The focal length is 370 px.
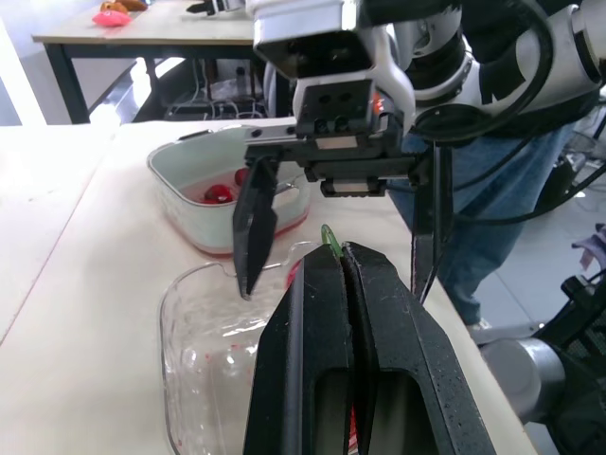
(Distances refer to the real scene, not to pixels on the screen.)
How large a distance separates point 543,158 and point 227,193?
2.158 ft

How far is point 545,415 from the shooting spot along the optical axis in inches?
15.85

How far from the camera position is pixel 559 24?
0.277 metres

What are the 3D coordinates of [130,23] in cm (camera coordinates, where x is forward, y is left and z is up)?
(126.1, 60.3, 68.9)

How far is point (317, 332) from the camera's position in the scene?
0.062m

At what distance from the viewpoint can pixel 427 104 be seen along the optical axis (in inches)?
12.87

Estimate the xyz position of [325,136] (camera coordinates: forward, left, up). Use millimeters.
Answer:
(172, -9, 41)

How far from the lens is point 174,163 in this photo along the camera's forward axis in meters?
0.436

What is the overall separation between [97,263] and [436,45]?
1.203ft

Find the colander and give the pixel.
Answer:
[285,221]

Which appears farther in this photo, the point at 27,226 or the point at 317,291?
the point at 27,226

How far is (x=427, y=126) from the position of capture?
336 mm

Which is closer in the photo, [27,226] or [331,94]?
[331,94]

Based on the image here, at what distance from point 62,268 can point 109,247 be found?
46 mm

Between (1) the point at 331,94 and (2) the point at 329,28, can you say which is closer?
(2) the point at 329,28

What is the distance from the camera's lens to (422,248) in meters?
0.156

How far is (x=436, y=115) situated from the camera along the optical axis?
329mm

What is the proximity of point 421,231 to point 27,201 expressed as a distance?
49.4 centimetres
